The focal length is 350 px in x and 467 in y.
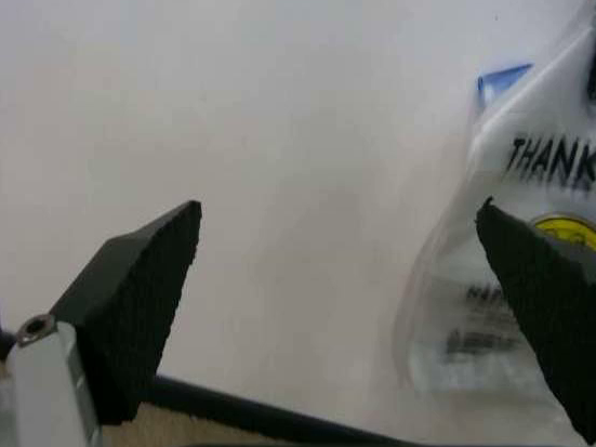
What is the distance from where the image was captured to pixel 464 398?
1.756 ft

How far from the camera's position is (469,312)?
445 mm

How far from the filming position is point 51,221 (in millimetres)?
512

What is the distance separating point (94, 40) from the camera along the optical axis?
0.43m

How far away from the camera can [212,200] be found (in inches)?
18.77

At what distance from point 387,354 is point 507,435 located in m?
0.23

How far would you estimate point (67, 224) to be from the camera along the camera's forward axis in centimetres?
51.1

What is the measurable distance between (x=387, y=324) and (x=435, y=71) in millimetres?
267

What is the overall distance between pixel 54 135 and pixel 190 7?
0.23 meters

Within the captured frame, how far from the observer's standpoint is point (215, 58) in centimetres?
41.9

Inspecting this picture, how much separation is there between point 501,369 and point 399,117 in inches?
11.85

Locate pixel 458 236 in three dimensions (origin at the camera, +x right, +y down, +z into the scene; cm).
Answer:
(18.4, 1.1, 39.7)

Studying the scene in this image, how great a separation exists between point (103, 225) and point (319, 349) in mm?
341

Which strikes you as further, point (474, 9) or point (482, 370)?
point (482, 370)

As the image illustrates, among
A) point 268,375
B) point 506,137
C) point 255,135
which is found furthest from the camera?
point 268,375

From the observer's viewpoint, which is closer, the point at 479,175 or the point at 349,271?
the point at 479,175

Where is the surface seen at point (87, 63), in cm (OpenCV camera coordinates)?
(-26.1, -14.9, 43.7)

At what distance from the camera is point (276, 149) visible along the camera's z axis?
447 millimetres

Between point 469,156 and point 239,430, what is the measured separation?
1.576ft

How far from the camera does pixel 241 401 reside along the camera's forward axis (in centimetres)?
58.2

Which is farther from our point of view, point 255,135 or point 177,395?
point 177,395

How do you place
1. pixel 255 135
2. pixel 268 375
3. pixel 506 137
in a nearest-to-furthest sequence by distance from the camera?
pixel 506 137, pixel 255 135, pixel 268 375

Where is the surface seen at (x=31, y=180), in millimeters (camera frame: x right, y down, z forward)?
(-369, -45, 495)
